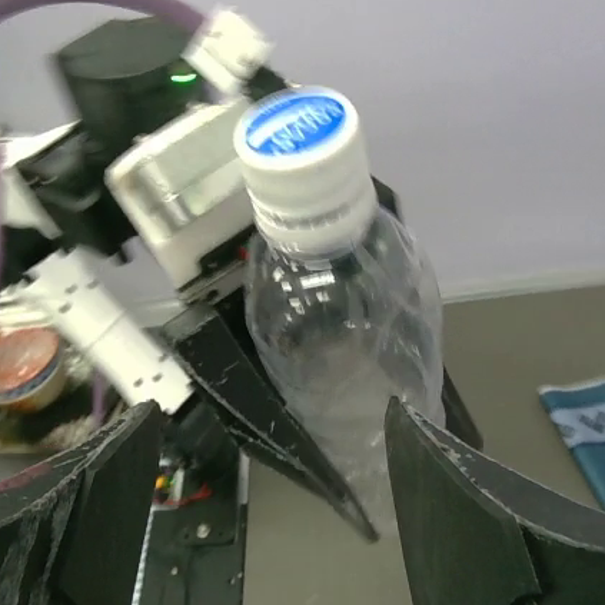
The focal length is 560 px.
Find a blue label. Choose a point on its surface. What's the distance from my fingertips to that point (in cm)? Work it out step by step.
Where the fingertips would meet: pixel (273, 414), depth ≈ 14.9 cm
Blue label: pixel (298, 122), depth ≈ 12.5 cm
Forward = object depth − fingertip depth = 12.5 − 14.9 = -2.4 cm
Right of the fingertips ≈ 0.6 cm
Down from the fingertips ≈ -6.8 cm
Total distance = √(forward² + right² + down²) = √((-2.4)² + 0.6² + (-6.8)²) = 7.2 cm
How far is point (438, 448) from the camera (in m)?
0.108
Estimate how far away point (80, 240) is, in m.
0.301
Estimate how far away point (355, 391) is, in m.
0.167
